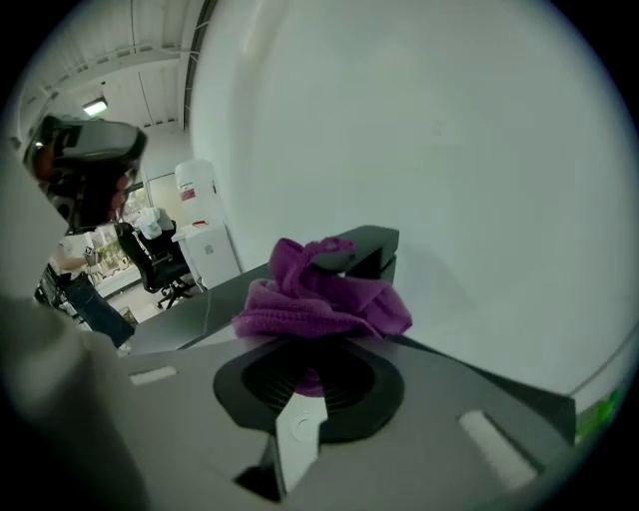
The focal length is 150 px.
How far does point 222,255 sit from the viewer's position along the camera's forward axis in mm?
1036

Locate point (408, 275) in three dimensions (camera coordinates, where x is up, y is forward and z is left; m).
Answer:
(-0.030, 0.179, -0.116)

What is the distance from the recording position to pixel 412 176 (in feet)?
0.43

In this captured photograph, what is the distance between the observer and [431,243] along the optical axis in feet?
0.47

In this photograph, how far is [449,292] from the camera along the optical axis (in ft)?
0.47

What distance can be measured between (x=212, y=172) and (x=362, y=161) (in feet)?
3.89

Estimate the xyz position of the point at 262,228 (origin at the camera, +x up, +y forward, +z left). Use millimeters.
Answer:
(80, 465, 186)

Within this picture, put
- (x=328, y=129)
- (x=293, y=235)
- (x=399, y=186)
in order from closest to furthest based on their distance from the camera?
(x=399, y=186), (x=328, y=129), (x=293, y=235)

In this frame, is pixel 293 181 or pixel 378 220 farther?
pixel 293 181

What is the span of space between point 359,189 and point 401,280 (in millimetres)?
135

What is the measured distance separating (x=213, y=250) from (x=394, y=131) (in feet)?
3.95

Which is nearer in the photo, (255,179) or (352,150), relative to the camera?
(352,150)

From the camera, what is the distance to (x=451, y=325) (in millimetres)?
150

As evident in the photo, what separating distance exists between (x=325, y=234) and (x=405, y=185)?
5.91 inches

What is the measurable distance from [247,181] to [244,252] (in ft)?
1.67

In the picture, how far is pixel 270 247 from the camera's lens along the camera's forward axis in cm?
47.2

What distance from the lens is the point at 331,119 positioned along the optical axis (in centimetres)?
16.2

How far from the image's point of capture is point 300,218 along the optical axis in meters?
0.30

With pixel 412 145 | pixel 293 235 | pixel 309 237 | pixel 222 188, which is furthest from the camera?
pixel 222 188

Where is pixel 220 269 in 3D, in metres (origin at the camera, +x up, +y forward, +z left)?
(-0.135, 1.057, 0.781)

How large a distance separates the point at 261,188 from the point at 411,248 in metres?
0.38

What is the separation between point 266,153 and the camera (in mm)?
296

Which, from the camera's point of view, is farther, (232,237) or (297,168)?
(232,237)
